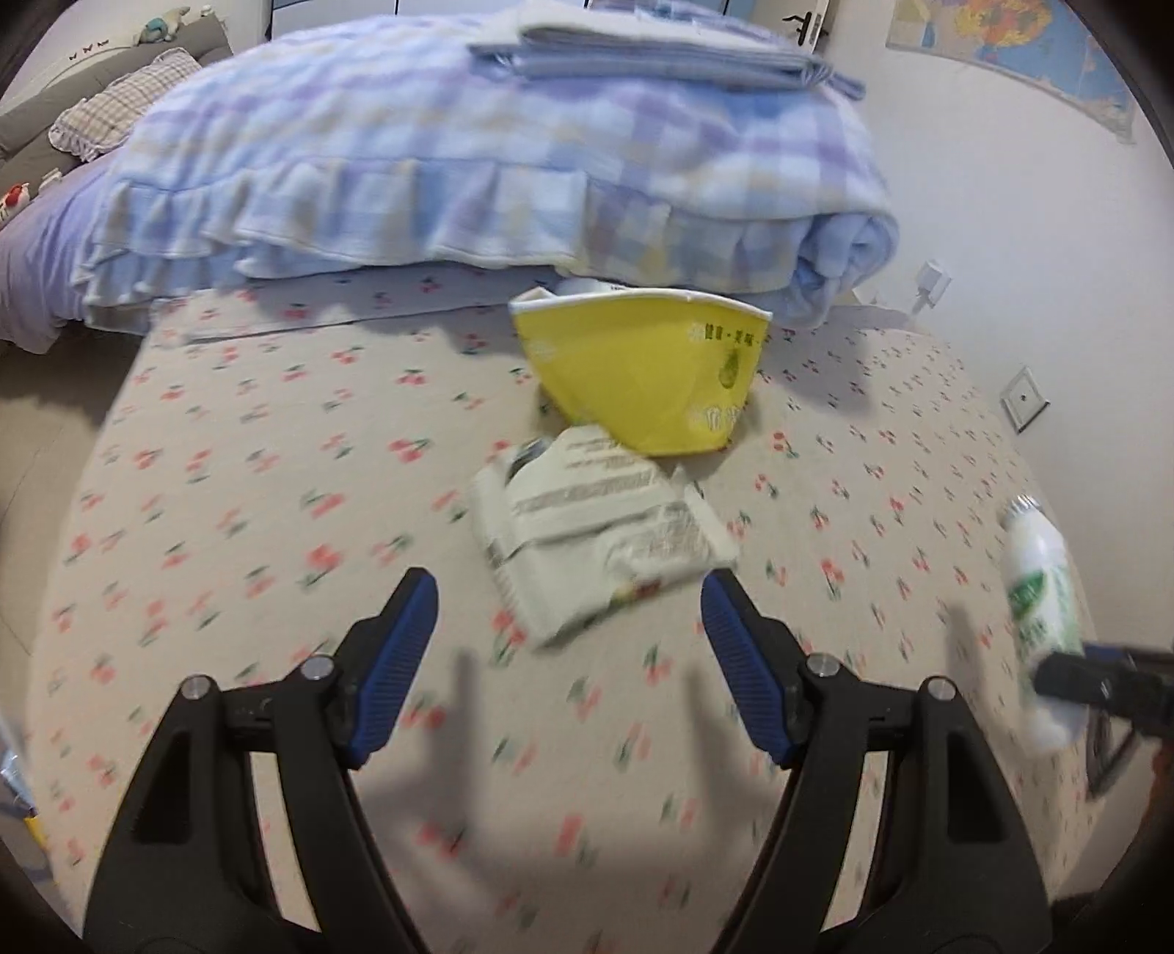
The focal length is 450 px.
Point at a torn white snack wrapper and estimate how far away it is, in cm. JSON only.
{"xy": [588, 528], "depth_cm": 16.9}
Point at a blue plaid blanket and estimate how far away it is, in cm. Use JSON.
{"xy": [352, 144], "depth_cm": 18.5}
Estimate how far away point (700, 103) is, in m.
0.190
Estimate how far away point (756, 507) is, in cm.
20.5
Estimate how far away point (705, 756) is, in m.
0.133
